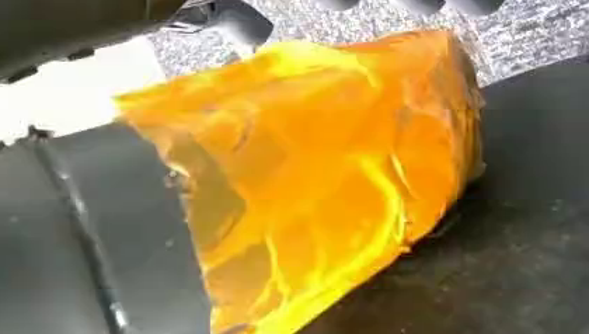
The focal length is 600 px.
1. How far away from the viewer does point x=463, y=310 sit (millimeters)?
Depth: 60 millimeters.
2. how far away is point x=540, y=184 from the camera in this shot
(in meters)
Roughly 0.075 meters from the viewpoint.
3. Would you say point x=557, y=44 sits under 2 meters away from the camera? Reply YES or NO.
YES
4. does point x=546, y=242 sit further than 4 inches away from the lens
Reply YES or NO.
NO
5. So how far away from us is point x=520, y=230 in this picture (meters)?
The depth is 0.067 meters.
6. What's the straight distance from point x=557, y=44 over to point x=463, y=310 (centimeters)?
Straight line: 114.5 centimeters.
